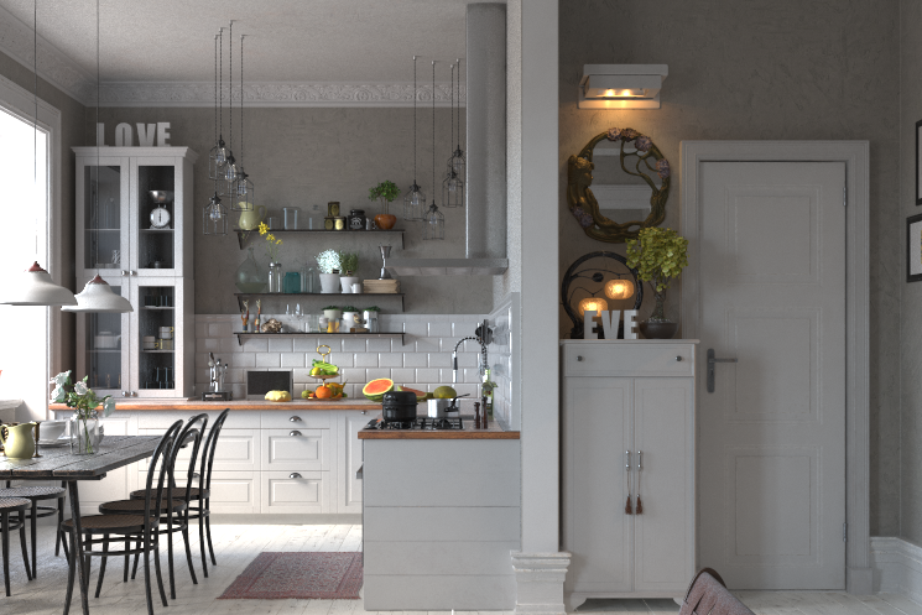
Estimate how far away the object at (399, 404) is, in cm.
545.2
